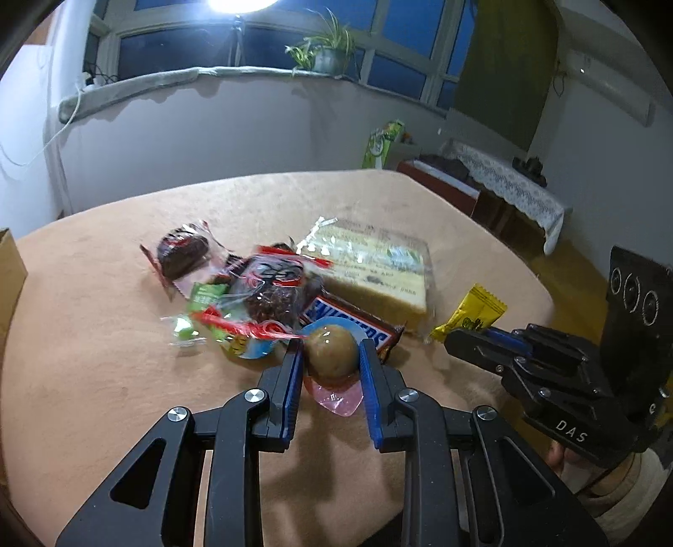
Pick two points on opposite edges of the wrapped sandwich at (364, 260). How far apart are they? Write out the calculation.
Actual size ≈ 10.9 cm
Opposite edges: (309, 232), (426, 292)
Size in the image = √((426 - 309)² + (292 - 232)²) = 131 px
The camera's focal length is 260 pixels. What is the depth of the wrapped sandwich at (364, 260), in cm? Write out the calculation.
Depth = focal length · actual size / size in the image = 260 · 10.9 / 131 = 21.6 cm
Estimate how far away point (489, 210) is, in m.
1.328
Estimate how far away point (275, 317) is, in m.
0.132
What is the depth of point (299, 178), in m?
0.387
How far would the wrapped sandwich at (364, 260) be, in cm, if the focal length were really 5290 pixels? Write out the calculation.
Depth = focal length · actual size / size in the image = 5290 · 10.9 / 131 = 440.2 cm
